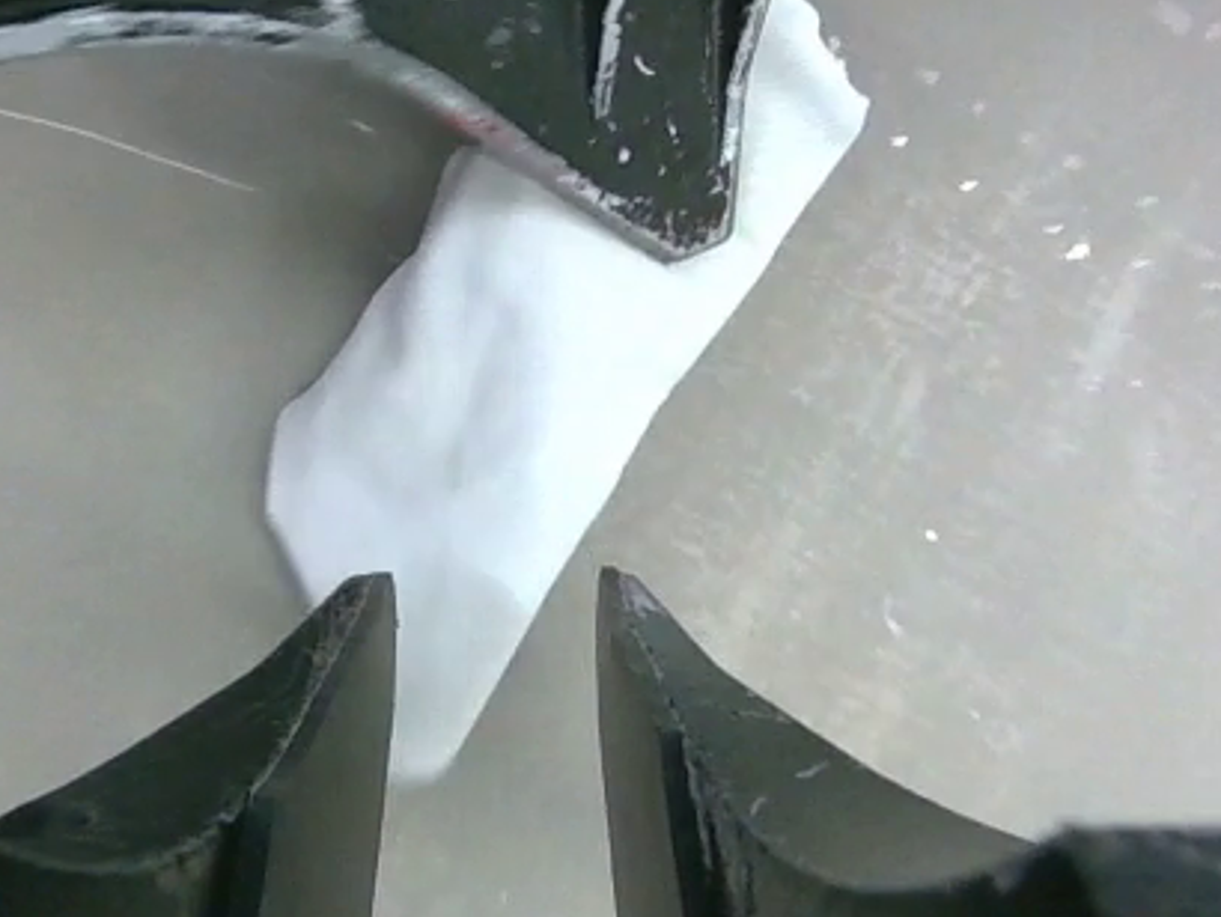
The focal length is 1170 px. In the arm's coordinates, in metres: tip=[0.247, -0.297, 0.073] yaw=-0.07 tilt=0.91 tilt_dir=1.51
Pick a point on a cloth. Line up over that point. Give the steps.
Cloth: pixel (457, 451)
Spot straight below the gripper: (496, 585)
Offset right in the image ≈ -0.005 m
Offset up in the image ≈ 0.021 m
Image right, in the arm's axes = (cos(yaw), sin(yaw)) = (cos(-0.07), sin(-0.07)) = (0.998, -0.070)
Image up, in the arm's axes = (-sin(yaw), cos(yaw)) = (0.070, 0.998)
Move = offset right × image right + offset up × image up = -0.005 × (0.998, -0.070) + 0.021 × (0.070, 0.998) = (-0.004, 0.021) m
Target = tip + move = (0.247, -0.297) + (-0.004, 0.021) = (0.243, -0.276) m
Distance to move = √((-0.004)² + 0.021²) = 0.021 m
Lined up before moving (within 0.02 m)? 0.021 ≥ 0.02, so no
